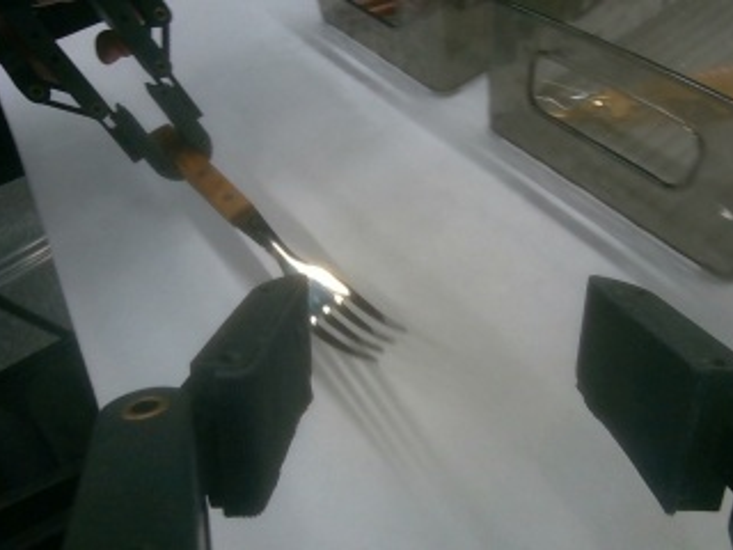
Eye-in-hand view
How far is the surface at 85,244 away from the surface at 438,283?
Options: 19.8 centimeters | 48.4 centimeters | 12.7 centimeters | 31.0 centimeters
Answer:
19.8 centimeters
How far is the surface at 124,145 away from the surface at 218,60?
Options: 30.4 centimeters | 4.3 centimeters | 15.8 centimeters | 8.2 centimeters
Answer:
15.8 centimeters
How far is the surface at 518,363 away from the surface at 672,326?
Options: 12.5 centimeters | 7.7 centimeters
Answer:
12.5 centimeters
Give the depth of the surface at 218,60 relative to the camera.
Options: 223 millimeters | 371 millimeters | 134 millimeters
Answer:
371 millimeters
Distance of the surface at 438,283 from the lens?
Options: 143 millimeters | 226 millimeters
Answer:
226 millimeters
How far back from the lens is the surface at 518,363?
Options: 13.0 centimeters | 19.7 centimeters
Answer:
19.7 centimeters
